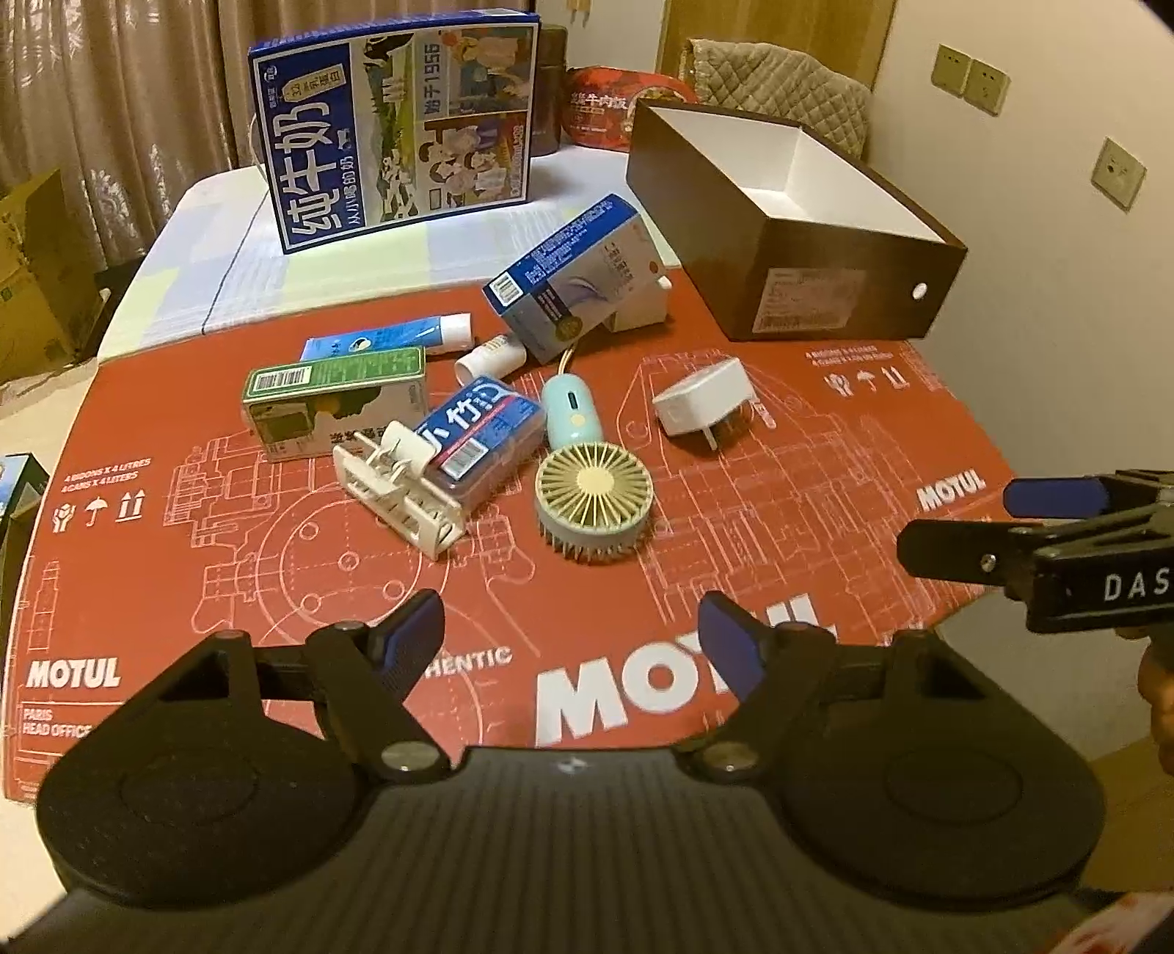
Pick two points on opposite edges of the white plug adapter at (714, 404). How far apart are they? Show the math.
Actual size ≈ 6.4 cm
Edge pixels: (666, 432), (751, 385)
Size in the image = √((751 - 666)² + (432 - 385)²) = 97 px
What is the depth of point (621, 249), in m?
0.351
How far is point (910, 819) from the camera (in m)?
0.042
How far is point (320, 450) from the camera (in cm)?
32.4
